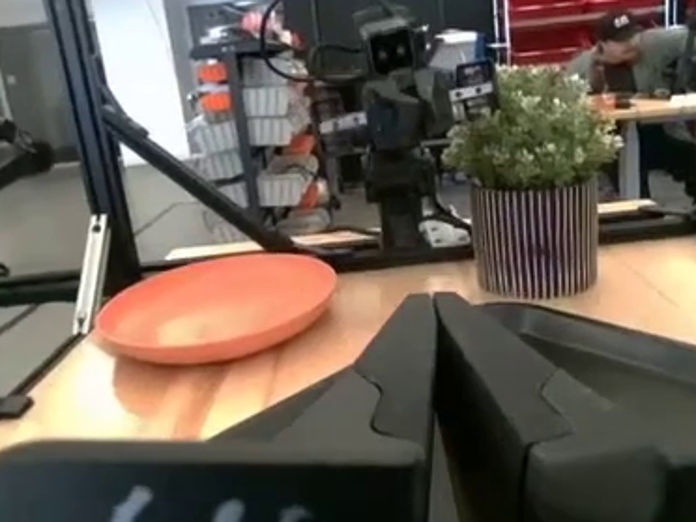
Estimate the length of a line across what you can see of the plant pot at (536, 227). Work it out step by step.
Actual size ≈ 12.1 cm
Opposite edges: (475, 243), (598, 237)
Apparent size = √((598 - 475)² + (243 - 237)²) = 123 px
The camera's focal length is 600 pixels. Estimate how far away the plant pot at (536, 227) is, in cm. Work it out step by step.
Depth = focal length · actual size / apparent size = 600 · 12.1 / 123 = 59.0 cm
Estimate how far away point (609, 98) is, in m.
2.587
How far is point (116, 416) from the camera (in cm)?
47.7
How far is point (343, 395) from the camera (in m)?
0.067
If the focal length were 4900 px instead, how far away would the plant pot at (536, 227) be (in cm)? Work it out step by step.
Depth = focal length · actual size / apparent size = 4900 · 12.1 / 123 = 482.0 cm
